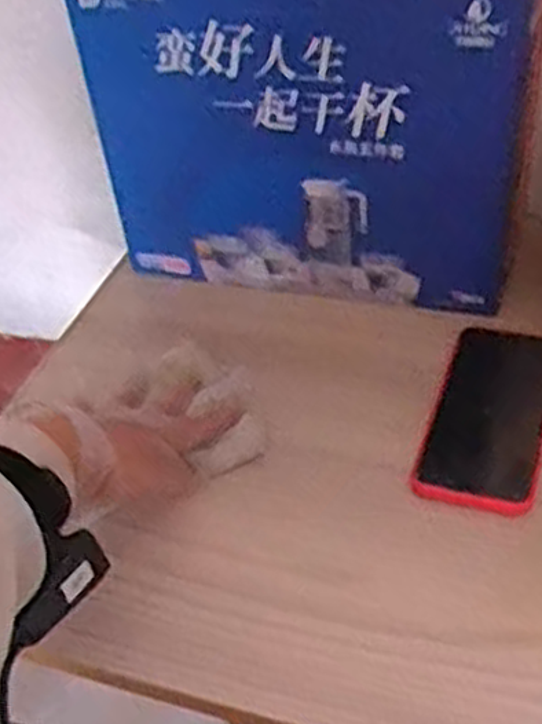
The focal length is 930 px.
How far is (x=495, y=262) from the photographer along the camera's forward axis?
67.8cm

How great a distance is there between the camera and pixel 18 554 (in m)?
0.412

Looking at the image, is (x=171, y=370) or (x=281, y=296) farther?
(x=281, y=296)

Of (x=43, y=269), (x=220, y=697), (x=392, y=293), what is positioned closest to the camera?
(x=220, y=697)

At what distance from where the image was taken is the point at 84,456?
0.494 m

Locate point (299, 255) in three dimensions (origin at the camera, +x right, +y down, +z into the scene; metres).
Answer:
(0.021, -0.080, 0.712)

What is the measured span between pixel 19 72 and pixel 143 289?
14.67 inches

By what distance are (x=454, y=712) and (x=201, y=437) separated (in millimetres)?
230

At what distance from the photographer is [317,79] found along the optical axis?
0.591 metres

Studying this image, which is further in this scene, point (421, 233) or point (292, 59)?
point (421, 233)

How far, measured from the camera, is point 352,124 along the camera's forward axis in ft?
1.986

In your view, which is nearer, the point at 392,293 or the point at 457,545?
the point at 457,545

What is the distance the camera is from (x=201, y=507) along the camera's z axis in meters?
0.579

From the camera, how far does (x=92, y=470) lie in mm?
500

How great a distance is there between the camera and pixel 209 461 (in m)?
0.588

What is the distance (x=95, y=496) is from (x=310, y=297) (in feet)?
0.945

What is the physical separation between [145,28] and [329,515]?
1.086 ft

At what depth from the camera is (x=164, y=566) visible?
549mm

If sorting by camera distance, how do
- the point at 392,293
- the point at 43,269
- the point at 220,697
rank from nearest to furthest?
the point at 220,697, the point at 392,293, the point at 43,269

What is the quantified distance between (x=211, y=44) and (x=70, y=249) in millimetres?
558

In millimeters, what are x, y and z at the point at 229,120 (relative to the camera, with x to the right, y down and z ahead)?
(-29, -166, 652)

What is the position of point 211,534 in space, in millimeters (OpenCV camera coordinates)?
(-37, 107, 570)

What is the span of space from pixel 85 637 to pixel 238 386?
0.205 meters
